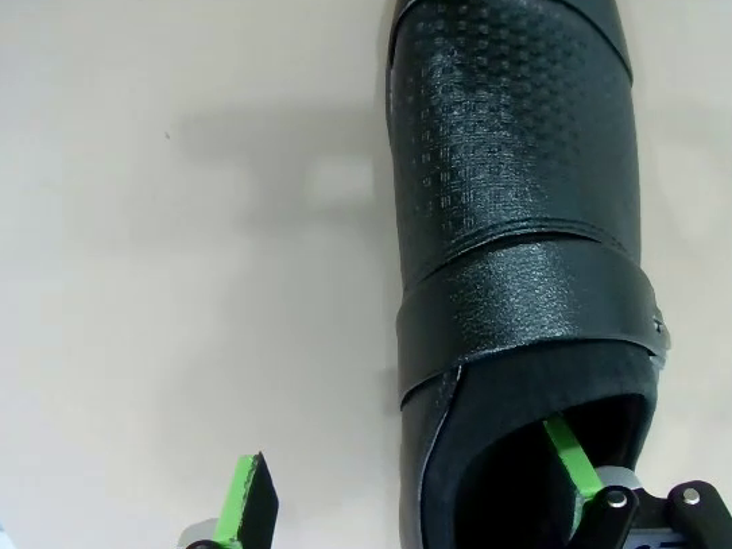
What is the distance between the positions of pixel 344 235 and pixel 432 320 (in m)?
0.077

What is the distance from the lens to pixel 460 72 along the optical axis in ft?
0.388

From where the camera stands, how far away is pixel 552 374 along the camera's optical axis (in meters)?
0.091

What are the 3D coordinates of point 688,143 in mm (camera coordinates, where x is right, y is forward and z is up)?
(142, 179, 59)

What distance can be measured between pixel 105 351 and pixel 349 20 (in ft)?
0.534

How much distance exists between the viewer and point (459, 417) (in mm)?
101

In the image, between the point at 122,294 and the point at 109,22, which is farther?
the point at 122,294

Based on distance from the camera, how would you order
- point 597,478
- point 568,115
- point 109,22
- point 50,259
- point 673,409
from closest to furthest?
point 597,478 → point 568,115 → point 109,22 → point 50,259 → point 673,409

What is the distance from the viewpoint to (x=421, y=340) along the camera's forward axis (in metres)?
0.115

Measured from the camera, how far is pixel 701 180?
0.184 metres

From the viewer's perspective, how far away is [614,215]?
117 mm

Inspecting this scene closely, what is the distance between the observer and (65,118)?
0.520 ft

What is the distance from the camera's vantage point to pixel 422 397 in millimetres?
112

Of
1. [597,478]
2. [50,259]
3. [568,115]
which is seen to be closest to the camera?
[597,478]

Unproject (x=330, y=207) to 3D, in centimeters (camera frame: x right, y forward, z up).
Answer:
(-1.3, 17.7, 2.5)

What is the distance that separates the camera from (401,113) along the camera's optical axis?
0.431ft

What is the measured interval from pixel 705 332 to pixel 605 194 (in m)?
0.151

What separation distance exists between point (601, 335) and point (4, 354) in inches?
9.31

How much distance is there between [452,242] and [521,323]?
0.087 feet

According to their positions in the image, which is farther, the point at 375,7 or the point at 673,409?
the point at 673,409

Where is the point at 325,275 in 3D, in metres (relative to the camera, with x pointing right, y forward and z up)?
(-0.015, 0.184, 0.000)

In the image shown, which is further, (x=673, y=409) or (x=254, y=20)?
(x=673, y=409)

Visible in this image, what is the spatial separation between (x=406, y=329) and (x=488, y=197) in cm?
3.9
